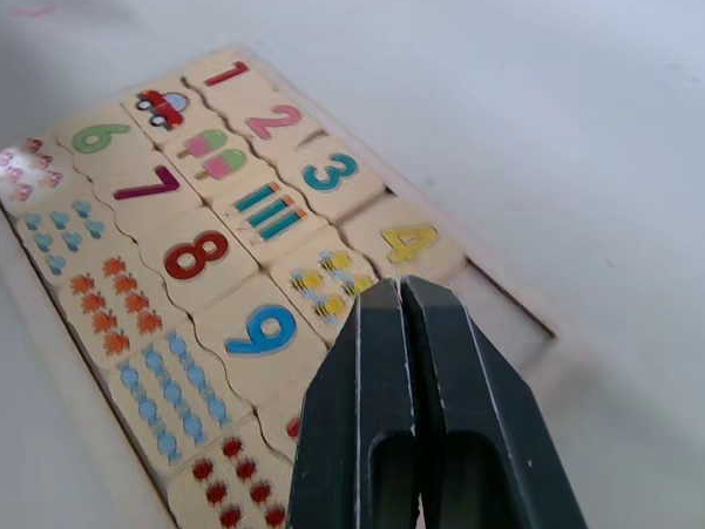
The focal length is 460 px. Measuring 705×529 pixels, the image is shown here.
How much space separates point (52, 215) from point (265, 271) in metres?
0.08

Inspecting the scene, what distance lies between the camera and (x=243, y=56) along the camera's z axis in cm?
21.3

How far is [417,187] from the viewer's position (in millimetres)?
172

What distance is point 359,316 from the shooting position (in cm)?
7.7

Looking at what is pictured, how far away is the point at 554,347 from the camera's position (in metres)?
0.14

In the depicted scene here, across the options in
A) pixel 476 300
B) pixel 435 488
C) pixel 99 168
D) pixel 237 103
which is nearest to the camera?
pixel 435 488

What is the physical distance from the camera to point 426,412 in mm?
65

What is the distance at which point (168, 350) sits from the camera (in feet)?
0.44

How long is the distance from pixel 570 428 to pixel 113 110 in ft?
0.67

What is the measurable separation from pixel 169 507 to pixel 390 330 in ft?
0.27

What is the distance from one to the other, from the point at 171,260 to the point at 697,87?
9.42 inches

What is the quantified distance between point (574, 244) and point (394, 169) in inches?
2.76

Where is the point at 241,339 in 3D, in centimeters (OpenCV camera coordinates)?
(-3.3, 2.2, 13.5)

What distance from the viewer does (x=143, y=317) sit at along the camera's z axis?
139 mm

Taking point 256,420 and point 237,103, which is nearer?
point 256,420

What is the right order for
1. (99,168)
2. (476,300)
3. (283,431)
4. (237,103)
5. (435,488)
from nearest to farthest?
1. (435,488)
2. (283,431)
3. (476,300)
4. (99,168)
5. (237,103)

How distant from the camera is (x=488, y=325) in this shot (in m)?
0.14

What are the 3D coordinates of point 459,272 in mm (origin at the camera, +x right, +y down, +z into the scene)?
(35, 3, 151)

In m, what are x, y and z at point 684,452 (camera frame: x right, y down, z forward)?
(0.091, 0.051, 0.125)

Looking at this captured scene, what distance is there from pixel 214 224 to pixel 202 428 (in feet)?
0.22

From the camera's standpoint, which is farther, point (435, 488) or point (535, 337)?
point (535, 337)

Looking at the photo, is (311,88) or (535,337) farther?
(311,88)

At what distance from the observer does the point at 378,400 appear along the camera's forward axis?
0.206 feet
